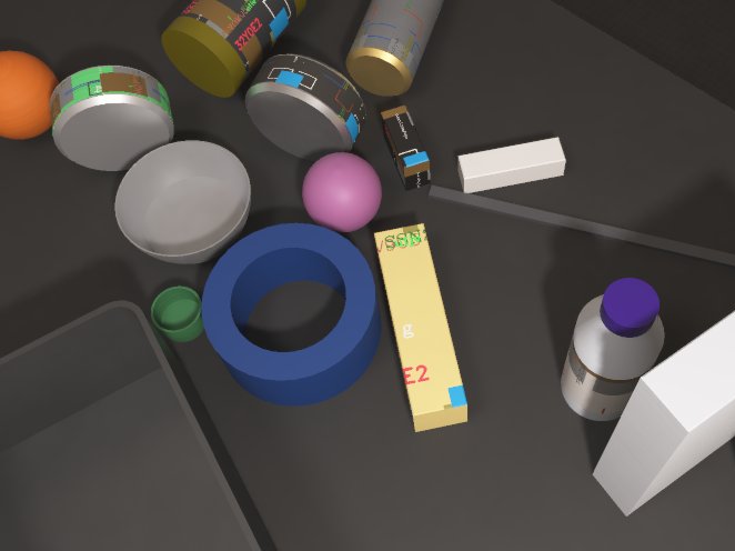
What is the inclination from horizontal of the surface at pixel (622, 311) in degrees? about 0 deg
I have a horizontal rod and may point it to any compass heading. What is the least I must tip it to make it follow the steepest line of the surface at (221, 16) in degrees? about 20 deg
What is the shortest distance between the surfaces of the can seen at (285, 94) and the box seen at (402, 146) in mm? about 12 millimeters
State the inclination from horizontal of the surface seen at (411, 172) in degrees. about 90 deg
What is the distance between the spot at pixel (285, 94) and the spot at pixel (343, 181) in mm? about 72 millimeters
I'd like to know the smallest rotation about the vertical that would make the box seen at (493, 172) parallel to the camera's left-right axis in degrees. about 9 deg
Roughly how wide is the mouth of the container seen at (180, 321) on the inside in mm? about 32 millimeters
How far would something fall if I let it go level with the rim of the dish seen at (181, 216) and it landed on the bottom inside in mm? about 30 millimeters
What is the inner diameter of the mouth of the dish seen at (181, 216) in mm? about 95 millimeters
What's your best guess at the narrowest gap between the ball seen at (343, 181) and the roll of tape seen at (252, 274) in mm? about 12 millimeters
